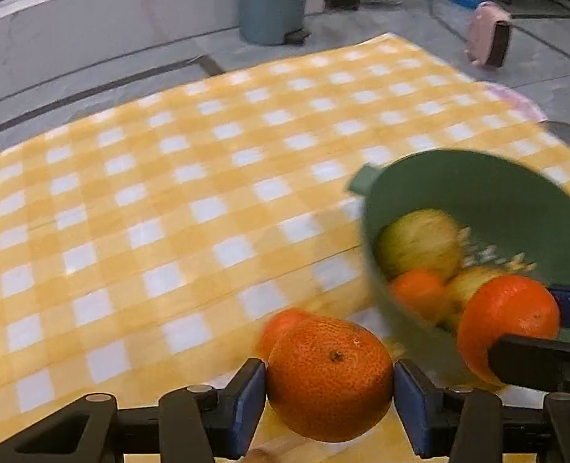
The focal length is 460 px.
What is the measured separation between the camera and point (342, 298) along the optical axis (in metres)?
0.35

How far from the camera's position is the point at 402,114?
0.54 metres

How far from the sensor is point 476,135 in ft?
1.69

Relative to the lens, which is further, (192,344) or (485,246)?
(485,246)

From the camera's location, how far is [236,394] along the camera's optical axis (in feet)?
0.39

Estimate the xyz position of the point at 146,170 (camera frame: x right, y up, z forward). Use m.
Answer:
(-0.142, 0.063, 0.455)

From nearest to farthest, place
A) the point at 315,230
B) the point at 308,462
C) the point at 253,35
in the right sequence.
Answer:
the point at 308,462, the point at 315,230, the point at 253,35

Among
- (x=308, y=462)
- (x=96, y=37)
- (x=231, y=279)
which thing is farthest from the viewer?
(x=96, y=37)

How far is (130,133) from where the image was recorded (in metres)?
0.50

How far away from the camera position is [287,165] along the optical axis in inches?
18.19

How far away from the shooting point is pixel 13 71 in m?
1.38

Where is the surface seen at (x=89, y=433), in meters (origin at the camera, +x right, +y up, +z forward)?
(-0.040, -0.039, 0.080)

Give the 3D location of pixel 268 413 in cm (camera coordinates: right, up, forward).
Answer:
(-1.2, -11.8, 28.5)

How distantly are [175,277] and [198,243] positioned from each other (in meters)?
0.04

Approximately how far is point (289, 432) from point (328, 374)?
0.514ft

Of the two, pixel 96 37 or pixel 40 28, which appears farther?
pixel 96 37

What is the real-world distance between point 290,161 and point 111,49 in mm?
1410

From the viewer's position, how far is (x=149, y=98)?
1.832 ft

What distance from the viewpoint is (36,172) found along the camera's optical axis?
1.503 feet

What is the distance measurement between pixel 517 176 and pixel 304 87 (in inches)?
12.46

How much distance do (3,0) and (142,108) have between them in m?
1.49

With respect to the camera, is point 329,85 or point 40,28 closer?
point 329,85

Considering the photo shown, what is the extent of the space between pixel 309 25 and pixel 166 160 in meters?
1.57
